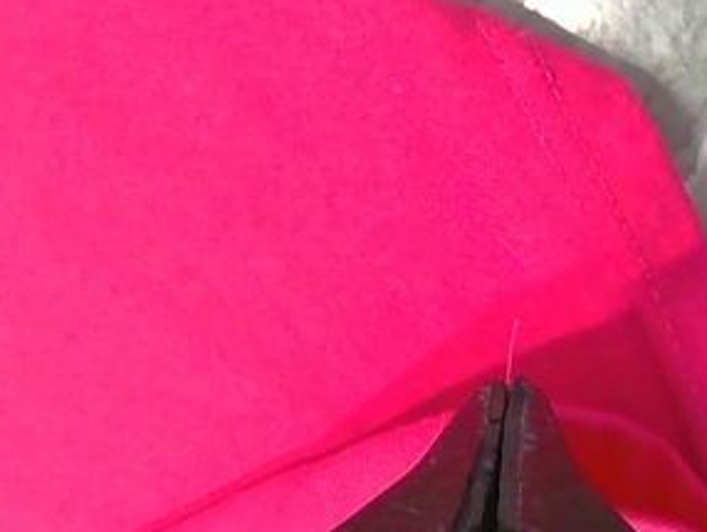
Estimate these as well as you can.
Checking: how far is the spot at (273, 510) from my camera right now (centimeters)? Roughly 23 cm
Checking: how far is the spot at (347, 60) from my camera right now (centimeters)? Roughly 18 cm
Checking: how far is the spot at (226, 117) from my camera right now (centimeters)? Roughly 20 cm
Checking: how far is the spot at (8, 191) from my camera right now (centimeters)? Roughly 24 cm
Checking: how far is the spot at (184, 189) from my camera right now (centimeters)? Roughly 21 cm
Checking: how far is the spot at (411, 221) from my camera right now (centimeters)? Roughly 19 cm
